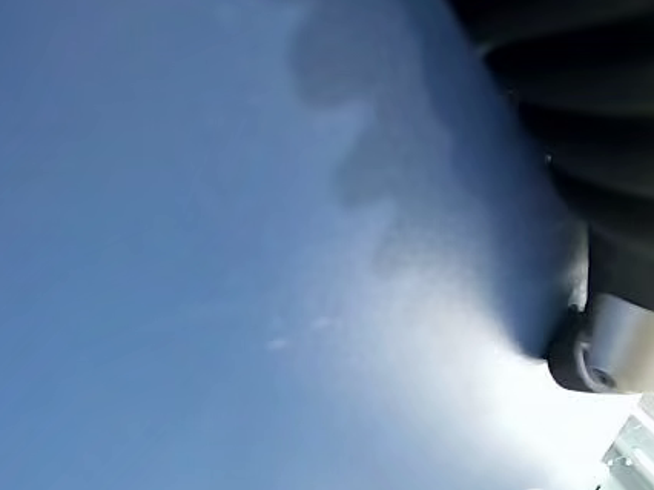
From the camera's point of view, which is nearer: the surface at x=490, y=480 or the surface at x=527, y=215?
Answer:
I'd say the surface at x=527, y=215.
The surface at x=467, y=292 and the surface at x=648, y=142: which is further from the camera?
Answer:
The farther one is the surface at x=467, y=292.
Find the distance between the surface at x=459, y=162 and the camera.
Answer:
Maybe 7.5cm.
The surface at x=155, y=39 — depth?
Answer:
Estimated at 5.1cm.
If I'm looking through this camera, how far away is the surface at x=275, y=238?
Answer:
The surface at x=275, y=238 sits about 6.6cm away.
Can you estimate how far the surface at x=490, y=480 is from the surface at x=648, y=142?
Answer:
roughly 9.1cm
Not the pixel distance, the real one: how far is the surface at x=275, y=238 from the surface at x=527, y=215?
Answer:
That's roughly 4.7cm.
